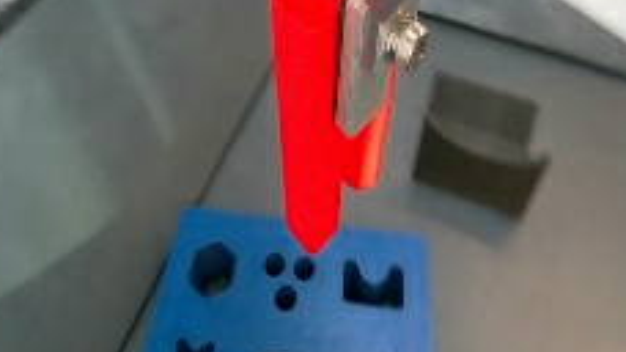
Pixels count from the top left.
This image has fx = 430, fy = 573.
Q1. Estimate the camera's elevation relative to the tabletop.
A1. It's 38.1 centimeters up.

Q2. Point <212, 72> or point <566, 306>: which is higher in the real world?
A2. Point <212, 72> is higher.

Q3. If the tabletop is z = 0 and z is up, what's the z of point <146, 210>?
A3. It's 3.5 centimeters up.

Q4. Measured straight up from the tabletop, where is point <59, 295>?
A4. Its height is 5.5 centimeters.

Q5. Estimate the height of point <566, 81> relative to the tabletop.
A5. Its height is 0.0 centimeters.

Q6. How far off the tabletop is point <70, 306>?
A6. Its height is 4.5 centimeters.

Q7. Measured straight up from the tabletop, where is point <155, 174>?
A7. It's 4.2 centimeters up.

